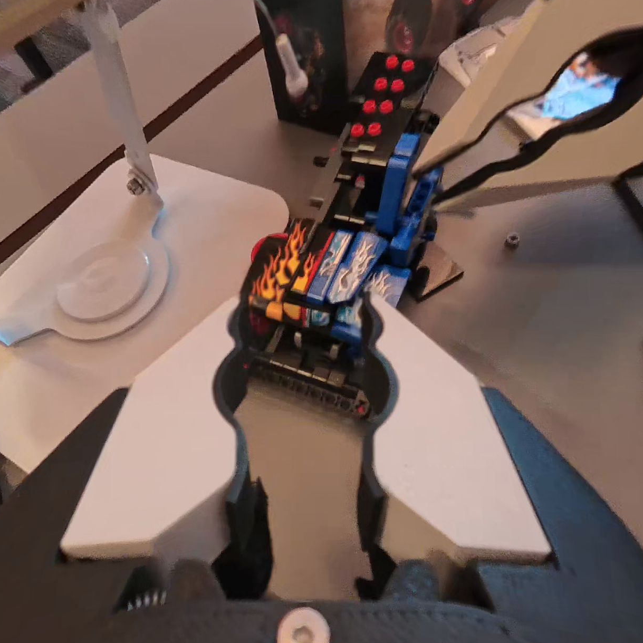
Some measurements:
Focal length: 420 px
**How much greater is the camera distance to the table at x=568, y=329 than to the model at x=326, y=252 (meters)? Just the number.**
0.038

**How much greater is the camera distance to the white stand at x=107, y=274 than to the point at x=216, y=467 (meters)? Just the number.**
0.199

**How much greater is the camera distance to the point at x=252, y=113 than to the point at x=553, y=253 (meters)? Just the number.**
0.105

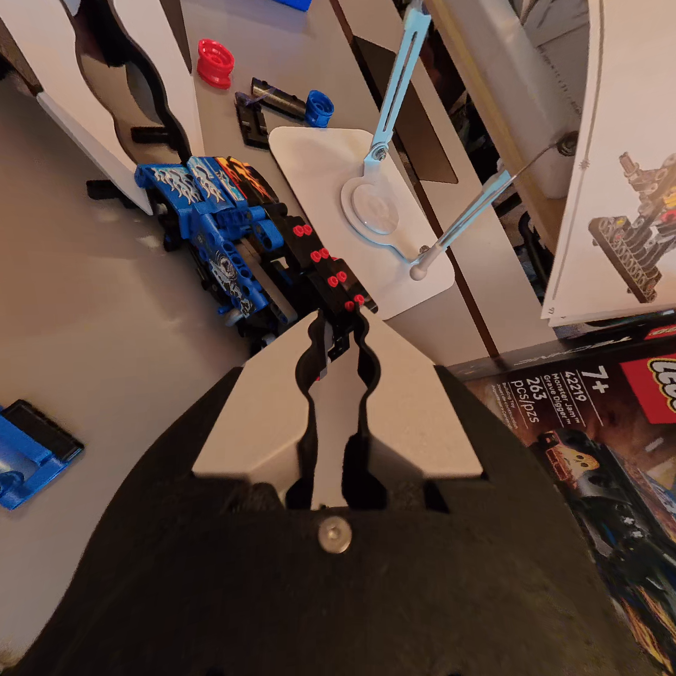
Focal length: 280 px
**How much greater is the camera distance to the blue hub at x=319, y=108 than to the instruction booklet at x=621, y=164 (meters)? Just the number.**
0.207

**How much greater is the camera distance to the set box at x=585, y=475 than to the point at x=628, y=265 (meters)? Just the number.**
0.025

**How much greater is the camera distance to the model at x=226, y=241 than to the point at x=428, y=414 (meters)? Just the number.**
0.074

